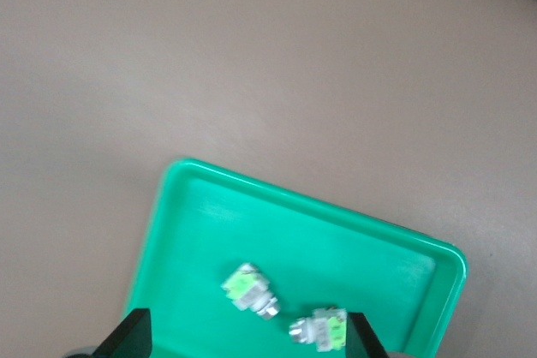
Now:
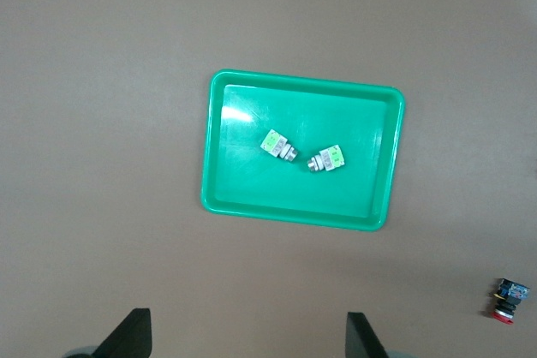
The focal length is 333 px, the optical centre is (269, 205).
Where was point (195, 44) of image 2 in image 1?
[160, 109]
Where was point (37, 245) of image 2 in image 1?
out of view
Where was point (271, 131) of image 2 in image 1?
[246, 267]
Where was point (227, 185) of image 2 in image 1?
[166, 323]
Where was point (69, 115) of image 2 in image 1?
out of view
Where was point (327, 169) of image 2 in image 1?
[319, 348]
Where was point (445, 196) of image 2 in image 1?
out of view
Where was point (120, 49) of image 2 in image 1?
[51, 93]
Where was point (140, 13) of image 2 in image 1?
[90, 48]
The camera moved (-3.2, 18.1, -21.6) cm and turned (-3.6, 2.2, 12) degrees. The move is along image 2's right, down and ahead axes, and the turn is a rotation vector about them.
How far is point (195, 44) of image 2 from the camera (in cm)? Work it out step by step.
Same point in image 1: (160, 109)
Lens distortion: small
Corrected for the turn = (160, 109) rotated by (3.6, -2.2, -12) degrees = (123, 112)
Disparity in x = 123 − 195 = -72 px
Pixels from centre = 123 − 269 = -146 px
Depth = (focal length × move right − pixels from centre × move ahead) ÷ disparity = (333 × (-3.2) − (-146) × (-21.6)) ÷ (-72) = (-1065.6 − 3153.6) ÷ (-72) = -4219.2 ÷ (-72) = 58.6 cm
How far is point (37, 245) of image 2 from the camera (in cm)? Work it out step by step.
Same point in image 1: out of view, so can't triangulate
Estimated depth ≈ 65.4 cm
